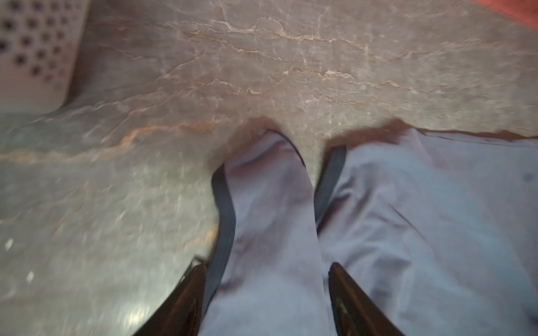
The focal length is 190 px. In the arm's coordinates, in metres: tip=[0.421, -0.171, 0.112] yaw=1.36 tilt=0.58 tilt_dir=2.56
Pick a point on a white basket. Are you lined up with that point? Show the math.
White basket: at (43, 84)
Spot straight below the gripper: (242, 227)
Offset right in the image: about -0.145 m
Offset up in the image: about 0.109 m
Image right, in the arm's axes = (cos(yaw), sin(yaw)) = (cos(1.36), sin(1.36)) = (0.209, 0.978)
Image up, in the arm's axes = (-sin(yaw), cos(yaw)) = (-0.978, 0.209)
Move = offset right * image right + offset up * image up = -0.145 * (0.209, 0.978) + 0.109 * (-0.978, 0.209) = (-0.137, -0.119) m
Goal = tip + move = (0.421, -0.171) + (-0.137, -0.119) = (0.284, -0.290) m
Distance to move = sqrt((-0.137)^2 + (-0.119)^2) = 0.181 m
Lined up (within 0.02 m)? 0.181 >= 0.02, so no
